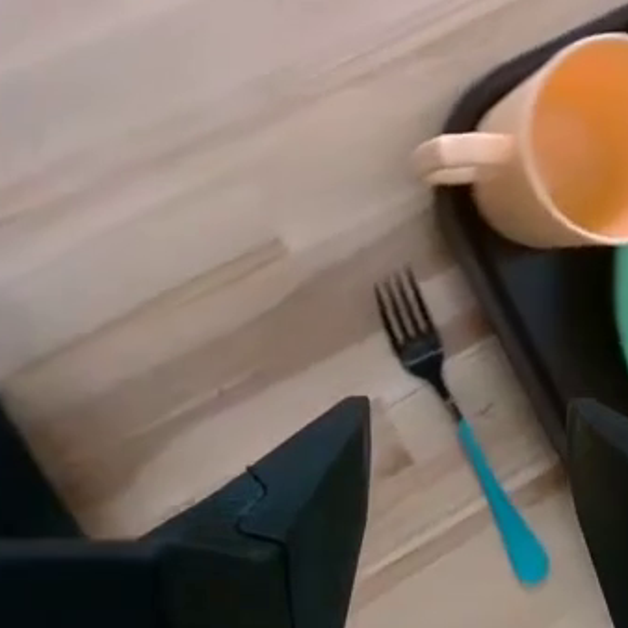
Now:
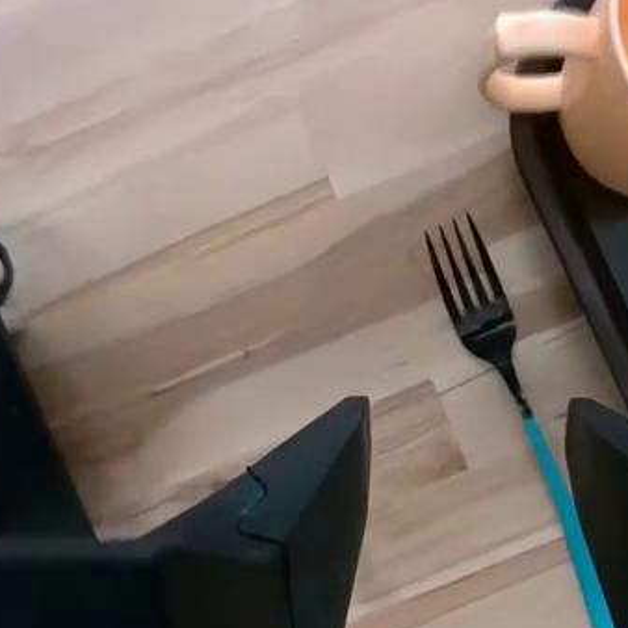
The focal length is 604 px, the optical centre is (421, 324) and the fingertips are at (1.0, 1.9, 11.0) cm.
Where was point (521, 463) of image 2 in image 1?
[455, 454]
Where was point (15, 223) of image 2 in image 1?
out of view
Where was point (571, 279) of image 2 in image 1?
[484, 310]
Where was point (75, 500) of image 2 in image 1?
[77, 531]
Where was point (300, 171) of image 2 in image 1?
[254, 232]
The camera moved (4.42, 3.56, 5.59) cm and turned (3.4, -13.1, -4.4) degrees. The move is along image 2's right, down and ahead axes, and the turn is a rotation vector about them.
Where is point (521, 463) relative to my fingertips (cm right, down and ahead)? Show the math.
Match in image 1: (455, 454)
Lens distortion: small
Without the rotation = (455, 454) rotated by (-3.4, 13.1, 4.4) degrees = (587, 506)
Parallax in x = 587 − 521 = 66 px
Pixels from centre = 587 − 421 = 166 px
Depth = (focal length × move right − pixels from centre × move ahead) / parallax = (604 × 4.42 − 166 × 5.59) / 66 = (2669.68 − 927.94) / 66 = 1741.74 / 66 = 26.4 cm
Right of the camera = (x − centre x) × depth / focal length = (521 − 421) × 26.4 / 604 = 4.4 cm
Down from the camera = (y − centre y) × depth / focal length = (463 − 324) × 26.4 / 604 = 6.1 cm
From the fingertips = (right, down, depth) − fingertips = (4.4, 6.1, 26.4) − (1.0, 1.9, 11.0) = (3.4, 4.2, 15.4) cm
If I closed now, would that point be between the fingertips? no
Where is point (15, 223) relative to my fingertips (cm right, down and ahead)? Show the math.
Match in image 1: out of view, so can't triangulate
Estimated depth ≈ 26.4 cm
Right of the camera ≈ -18.0 cm
Down from the camera ≈ -4.5 cm
From the fingertips = (right, down, depth) − fingertips = (-18.0, -4.5, 26.4) − (1.0, 1.9, 11.0) = (-19.0, -6.4, 15.4) cm
If I closed now, would that point be between the fingertips? no
